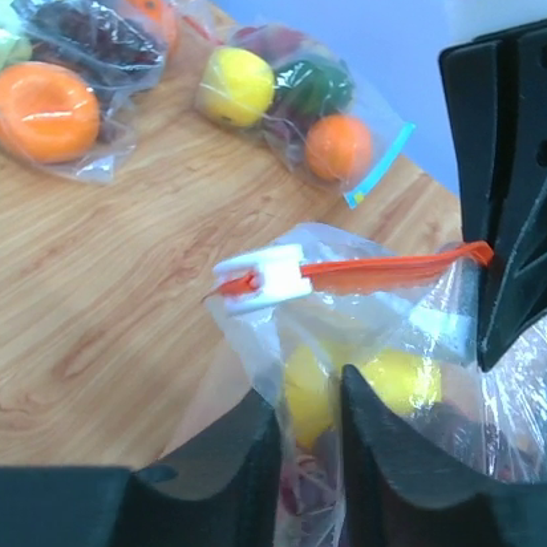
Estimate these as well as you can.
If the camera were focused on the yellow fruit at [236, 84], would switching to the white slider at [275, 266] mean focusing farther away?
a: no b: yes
a: no

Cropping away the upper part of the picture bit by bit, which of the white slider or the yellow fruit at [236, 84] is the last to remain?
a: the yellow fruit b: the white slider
b: the white slider

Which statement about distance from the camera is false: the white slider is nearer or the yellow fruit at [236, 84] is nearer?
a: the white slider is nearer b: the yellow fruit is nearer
b: the yellow fruit is nearer

